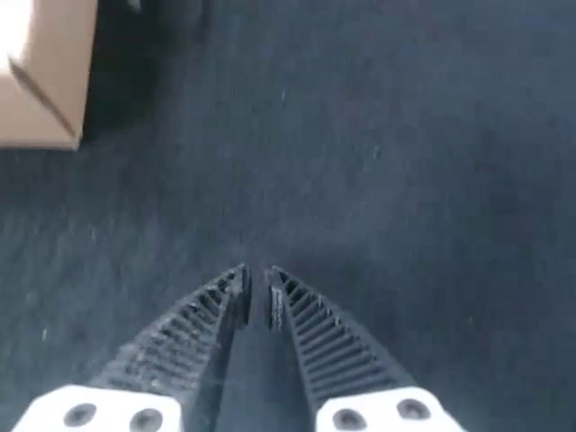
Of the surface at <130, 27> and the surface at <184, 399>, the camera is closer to the surface at <184, 399>.
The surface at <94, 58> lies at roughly 17 centimeters from the camera.
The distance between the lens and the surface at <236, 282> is 12 centimeters.
